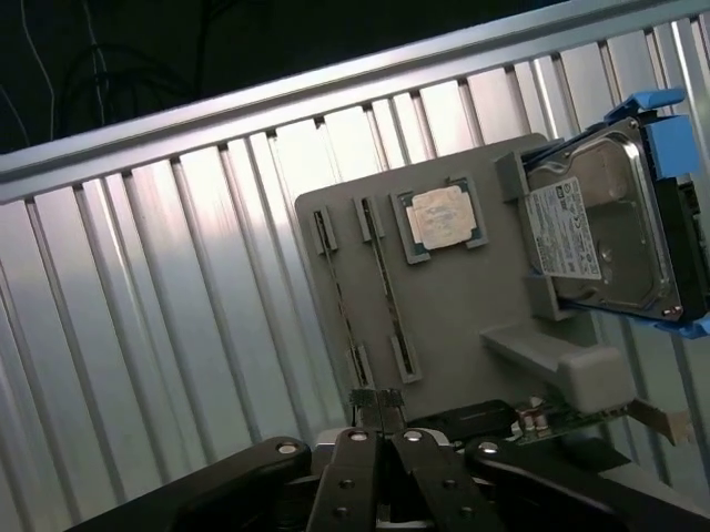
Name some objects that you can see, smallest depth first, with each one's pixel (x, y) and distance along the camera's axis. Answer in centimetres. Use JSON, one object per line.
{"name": "silver hard drive", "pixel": [595, 226], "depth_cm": 24.3}
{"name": "green circuit board", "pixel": [563, 419], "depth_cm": 28.5}
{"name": "computer processor chip", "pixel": [442, 217], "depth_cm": 33.0}
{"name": "gray plastic tray", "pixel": [446, 299], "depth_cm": 34.4}

